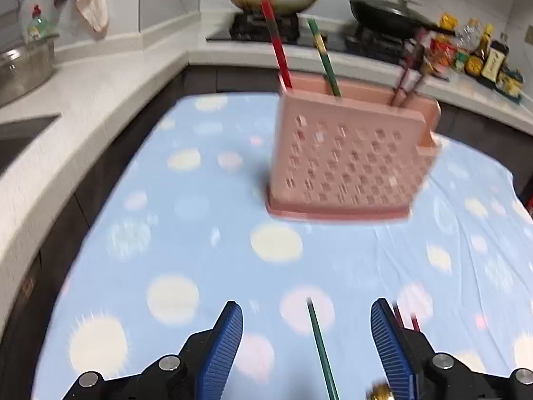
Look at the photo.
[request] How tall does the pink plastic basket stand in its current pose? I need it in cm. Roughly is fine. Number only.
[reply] 14
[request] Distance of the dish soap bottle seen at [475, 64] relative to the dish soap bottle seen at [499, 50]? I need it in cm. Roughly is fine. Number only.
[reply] 14
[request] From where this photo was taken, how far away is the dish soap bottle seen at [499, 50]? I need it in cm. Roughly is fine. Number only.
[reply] 83
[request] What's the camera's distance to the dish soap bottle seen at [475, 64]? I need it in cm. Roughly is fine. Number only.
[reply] 96
